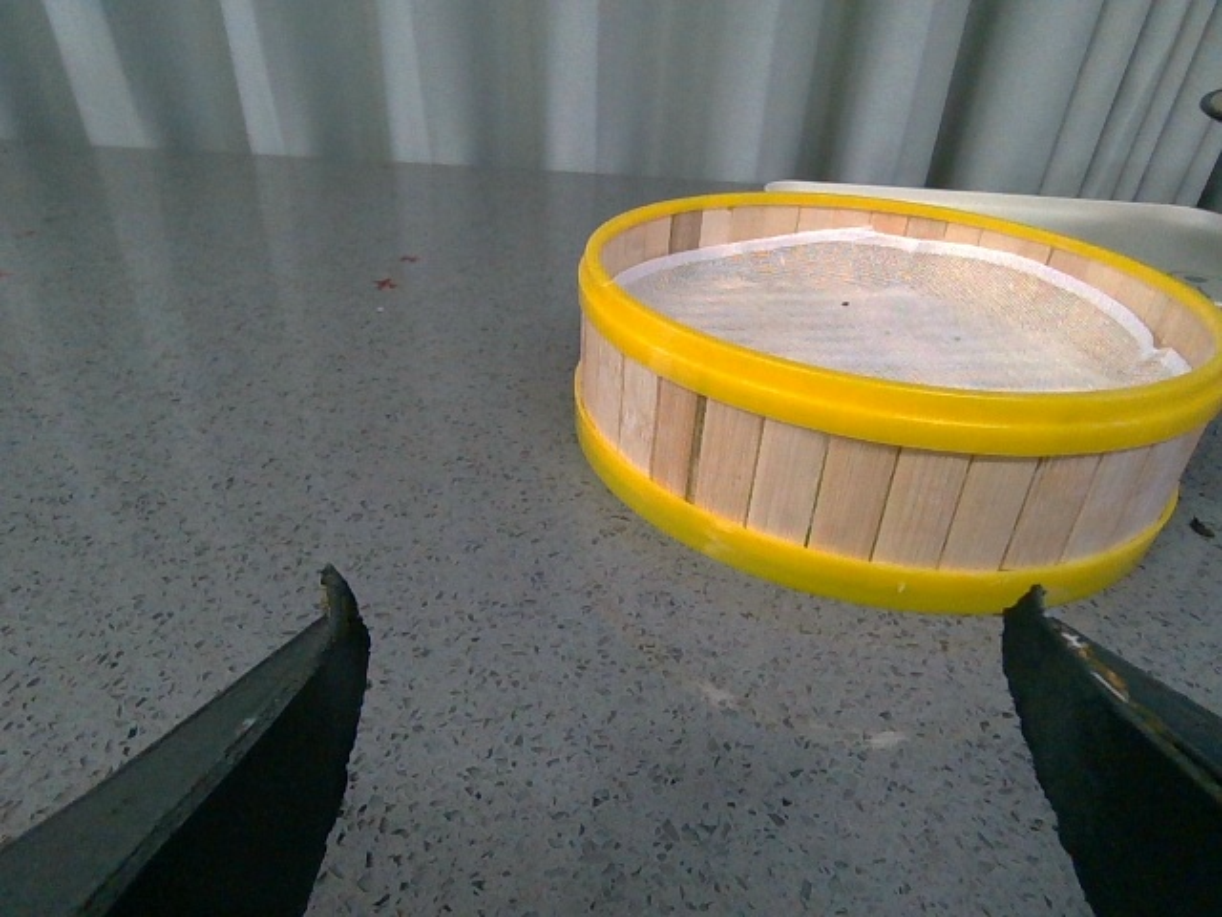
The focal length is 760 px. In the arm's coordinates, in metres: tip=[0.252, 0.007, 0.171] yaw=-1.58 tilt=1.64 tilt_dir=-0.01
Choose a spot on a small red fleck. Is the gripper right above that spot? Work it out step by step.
Small red fleck: at (384, 283)
Going straight down, the gripper lands: below the picture
Offset right in the picture ~ -0.135 m
Offset up in the picture ~ 0.350 m
Picture right, in the arm's axes = (cos(yaw), sin(yaw)) = (cos(-1.58), sin(-1.58)) = (-0.009, -1.000)
Picture up, in the arm's axes = (-sin(yaw), cos(yaw)) = (1.000, -0.009)
Move = offset right * picture right + offset up * picture up = -0.135 * (-0.009, -1.000) + 0.350 * (1.000, -0.009) = (0.351, 0.132) m
Target = tip + move = (0.252, 0.007) + (0.351, 0.132) = (0.603, 0.139) m
Distance to move = sqrt(0.351**2 + 0.132**2) = 0.375 m
Lined up (within 0.02 m)? 0.375 >= 0.02, so no
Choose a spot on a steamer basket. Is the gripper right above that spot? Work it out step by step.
Steamer basket: at (896, 476)
Going straight down, the gripper lands: below the picture
Offset right in the picture ~ 0.065 m
Offset up in the picture ~ 0.093 m
Picture right, in the arm's axes = (cos(yaw), sin(yaw)) = (cos(-1.58), sin(-1.58)) = (-0.009, -1.000)
Picture up, in the arm's axes = (-sin(yaw), cos(yaw)) = (1.000, -0.009)
Move = offset right * picture right + offset up * picture up = 0.065 * (-0.009, -1.000) + 0.093 * (1.000, -0.009) = (0.092, -0.066) m
Target = tip + move = (0.252, 0.007) + (0.092, -0.066) = (0.344, -0.059) m
Distance to move = sqrt(0.092**2 + (-0.066)**2) = 0.113 m
Lined up (within 0.02 m)? 0.113 >= 0.02, so no
